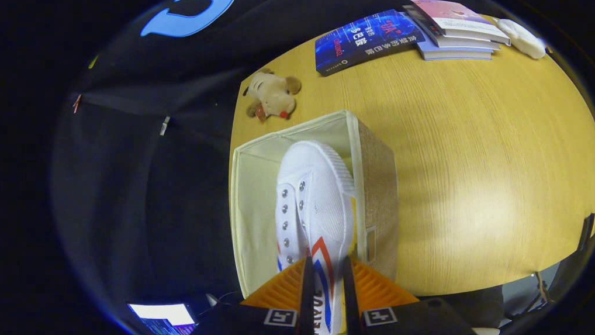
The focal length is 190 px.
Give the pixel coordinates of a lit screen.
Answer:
[165, 317]

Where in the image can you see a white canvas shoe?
(314,200)

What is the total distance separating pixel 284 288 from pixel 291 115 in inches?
18.04

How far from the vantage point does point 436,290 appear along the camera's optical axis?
0.19 meters

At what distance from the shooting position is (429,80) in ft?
0.86

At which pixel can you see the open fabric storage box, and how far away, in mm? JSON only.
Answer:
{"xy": [378, 182], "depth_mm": 189}

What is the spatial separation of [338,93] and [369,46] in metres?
0.15

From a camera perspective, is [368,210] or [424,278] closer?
[368,210]

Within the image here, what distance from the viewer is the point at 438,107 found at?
250 mm

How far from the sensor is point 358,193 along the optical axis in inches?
5.80

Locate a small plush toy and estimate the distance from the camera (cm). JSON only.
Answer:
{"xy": [271, 96], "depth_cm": 45.6}

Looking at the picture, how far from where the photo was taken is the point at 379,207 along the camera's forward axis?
179 millimetres

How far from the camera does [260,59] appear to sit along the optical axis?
0.66 meters

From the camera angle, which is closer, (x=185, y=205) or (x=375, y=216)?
(x=375, y=216)

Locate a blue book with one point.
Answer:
[366, 38]

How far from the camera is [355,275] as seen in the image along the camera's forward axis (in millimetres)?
104

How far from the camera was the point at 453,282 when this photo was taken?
6.85 inches

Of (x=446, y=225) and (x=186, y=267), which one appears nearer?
(x=446, y=225)

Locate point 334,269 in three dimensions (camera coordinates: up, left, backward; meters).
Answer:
(-0.092, -0.027, -0.130)

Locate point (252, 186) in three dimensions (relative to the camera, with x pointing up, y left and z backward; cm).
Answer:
(-3.3, 7.0, -29.2)

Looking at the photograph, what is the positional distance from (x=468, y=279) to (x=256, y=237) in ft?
1.19
